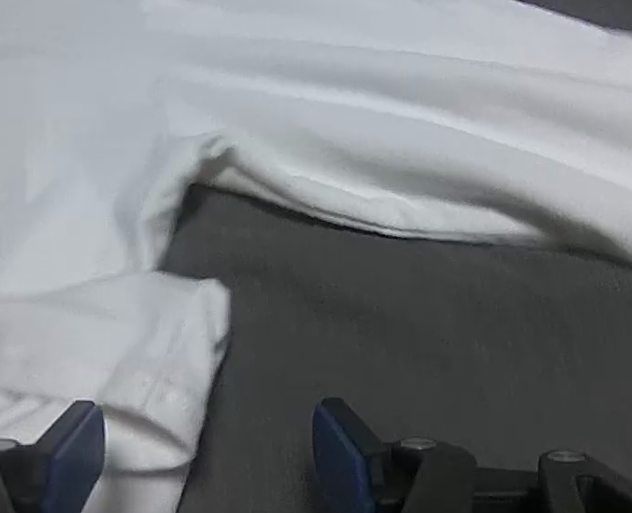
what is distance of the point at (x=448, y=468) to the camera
97 mm
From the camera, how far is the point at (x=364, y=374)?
194 mm
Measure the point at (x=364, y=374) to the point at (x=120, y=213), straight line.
107 mm
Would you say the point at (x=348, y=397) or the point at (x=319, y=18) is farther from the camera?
the point at (x=319, y=18)
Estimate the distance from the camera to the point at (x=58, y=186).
252 mm
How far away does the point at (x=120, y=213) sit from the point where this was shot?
238 mm
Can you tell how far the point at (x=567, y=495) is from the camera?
87 mm
